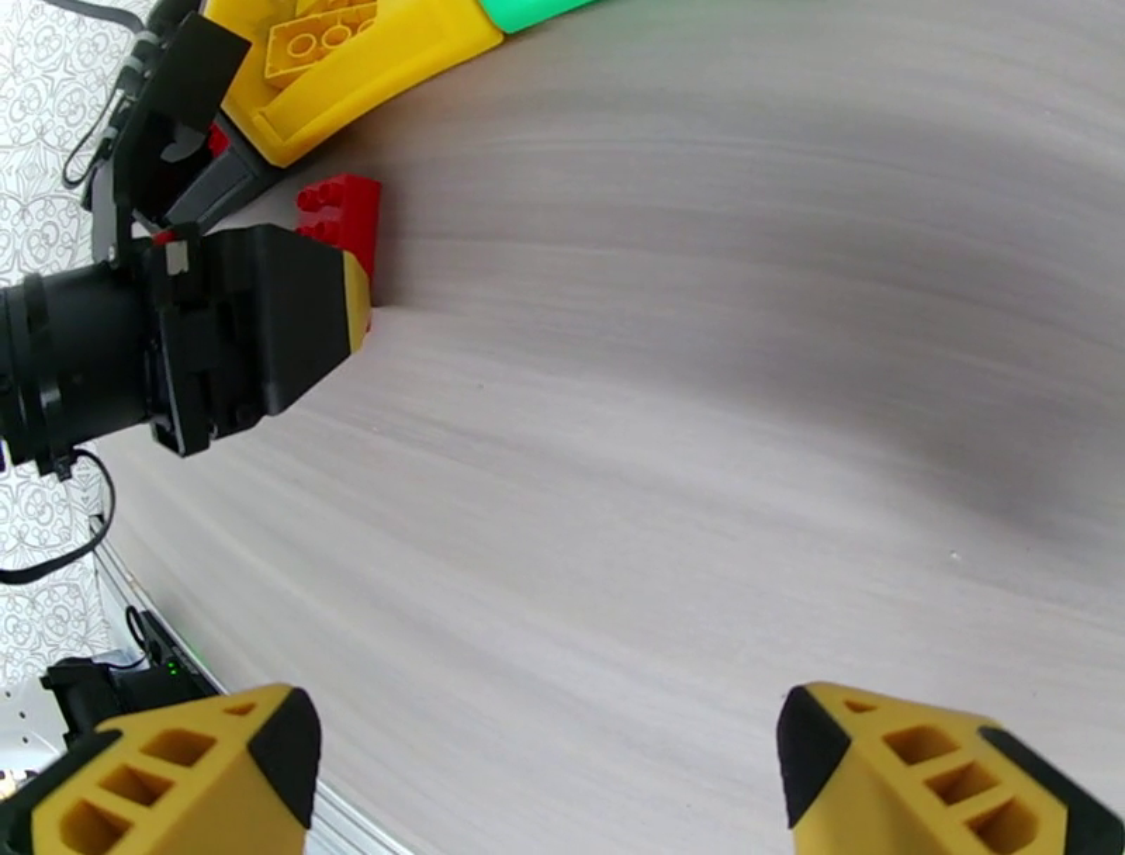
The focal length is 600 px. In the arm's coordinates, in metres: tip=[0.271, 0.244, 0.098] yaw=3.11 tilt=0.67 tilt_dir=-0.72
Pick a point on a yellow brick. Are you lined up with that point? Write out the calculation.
Yellow brick: pixel (317, 35)
Spot straight below the gripper: (724, 585)
Offset right in the image ≈ -0.153 m
Offset up in the image ≈ 0.215 m
Image right, in the arm's axes = (cos(yaw), sin(yaw)) = (cos(3.11), sin(3.11)) = (-1.000, 0.032)
Image up, in the arm's axes = (-sin(yaw), cos(yaw)) = (-0.032, -1.000)
Move = offset right · image right + offset up · image up = -0.153 · (-1.000, 0.032) + 0.215 · (-0.032, -1.000) = (0.146, -0.220) m
Target = tip + move = (0.271, 0.244) + (0.146, -0.220) = (0.417, 0.024) m
Distance to move = √(0.146² + (-0.220)²) = 0.264 m
Lined up (within 0.02 m)? 0.264 ≥ 0.02, so no
